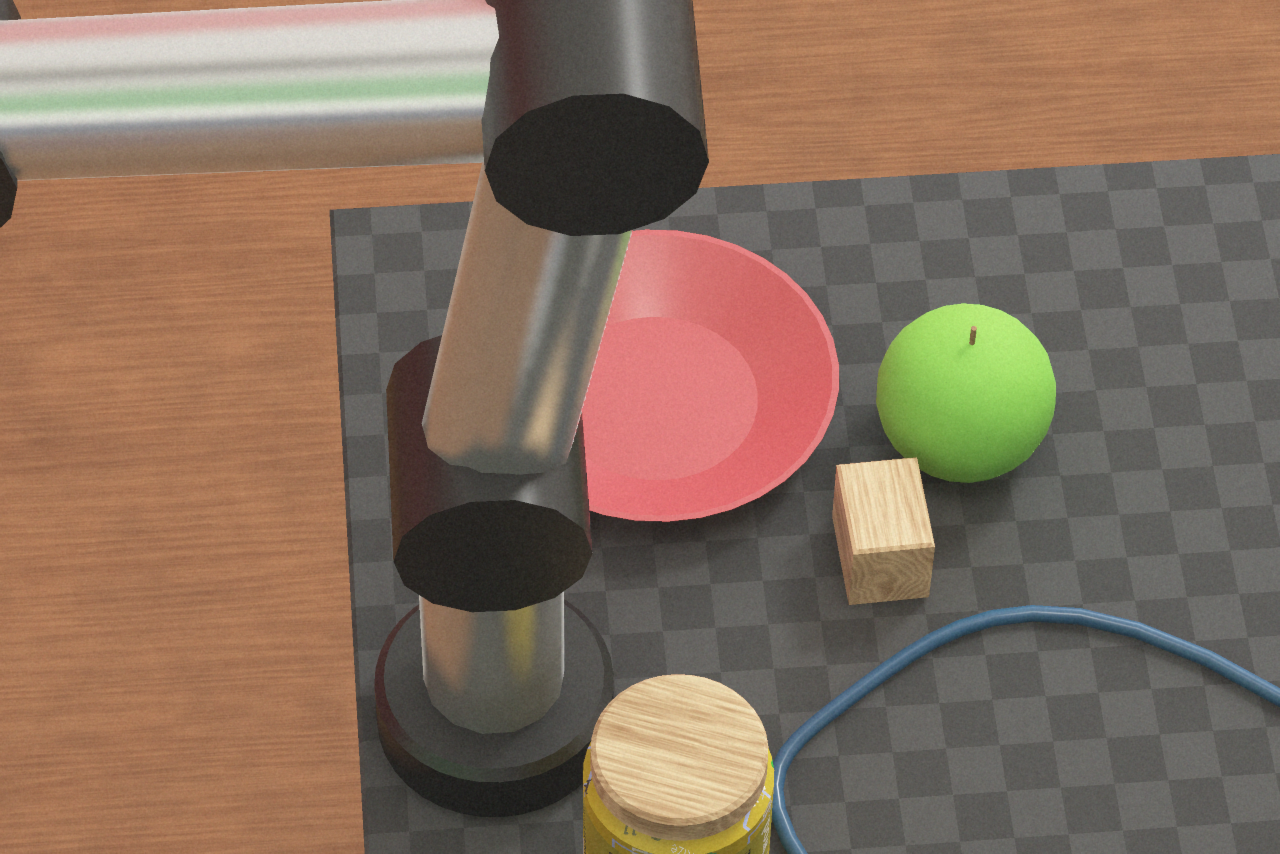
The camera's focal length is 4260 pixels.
estimated depth of the block @ [883, 531] = 5.8 ft
the plate @ [703, 381] or the jar @ [678, 772] farther away = the plate
farther target (the spot at [147, 682], the spot at [443, 437]) = the spot at [147, 682]
depth to the spot at [136, 430] = 9.6 ft
